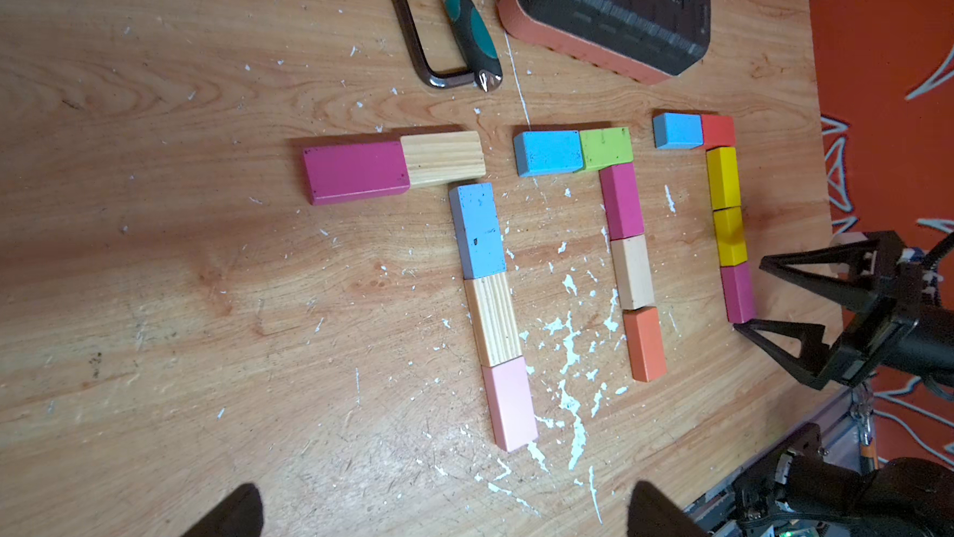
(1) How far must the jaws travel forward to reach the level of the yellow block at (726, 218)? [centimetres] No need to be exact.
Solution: About 33 cm
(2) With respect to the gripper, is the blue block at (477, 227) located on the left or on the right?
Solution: Right
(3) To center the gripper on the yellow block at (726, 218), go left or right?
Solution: Right
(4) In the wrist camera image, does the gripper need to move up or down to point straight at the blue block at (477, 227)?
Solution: Up
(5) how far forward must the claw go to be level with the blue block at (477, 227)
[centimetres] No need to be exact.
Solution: About 18 cm
